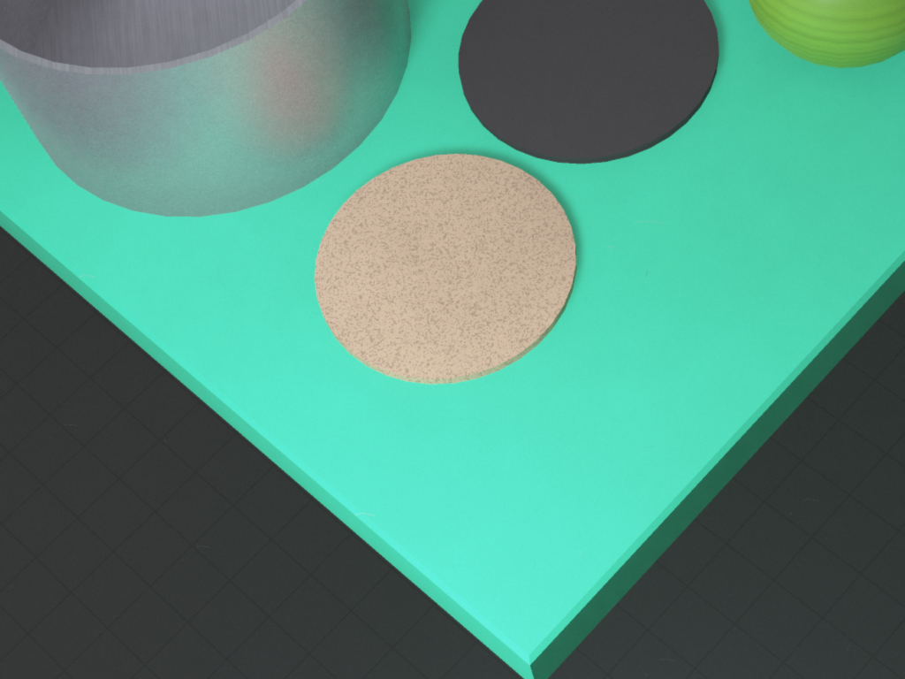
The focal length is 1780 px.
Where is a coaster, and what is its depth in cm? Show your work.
Pixel: (445, 269)
Edges: (316, 294), (574, 243)
Apparent span = √((574 − 316)² + (294 − 243)²) = 263 px
Physical span ≈ 10.0 cm
Distance from the camera = focal length × physical span / apparent span = 1780 × 10.0 / 263 = 67.7 cm
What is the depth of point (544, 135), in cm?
69.7
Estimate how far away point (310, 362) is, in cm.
66.5
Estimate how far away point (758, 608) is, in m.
1.444
